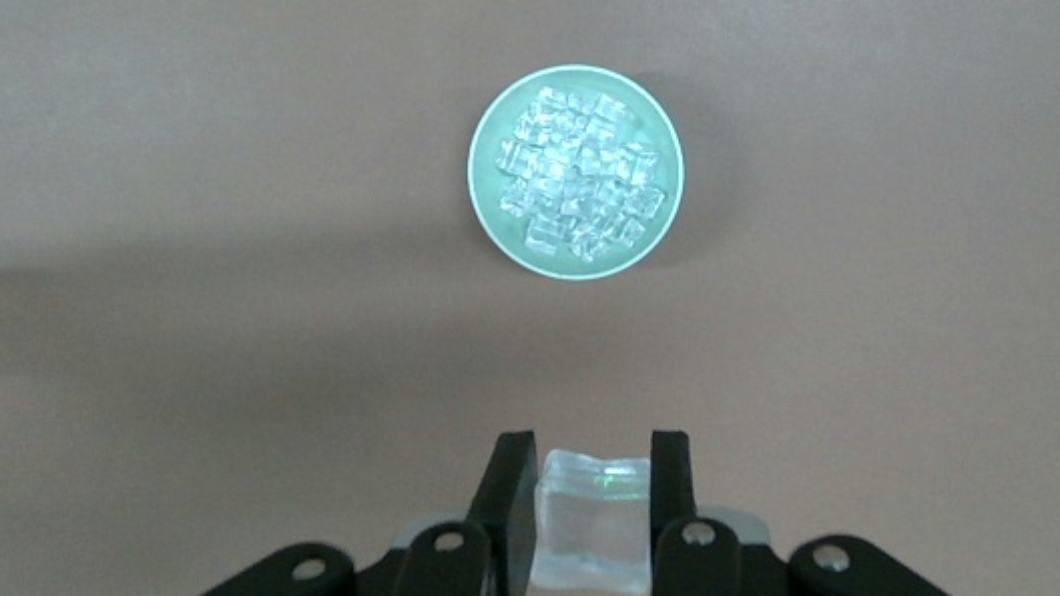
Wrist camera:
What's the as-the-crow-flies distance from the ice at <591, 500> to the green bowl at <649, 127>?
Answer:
369 mm
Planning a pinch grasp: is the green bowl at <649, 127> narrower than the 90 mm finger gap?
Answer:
no
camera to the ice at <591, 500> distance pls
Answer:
156 mm
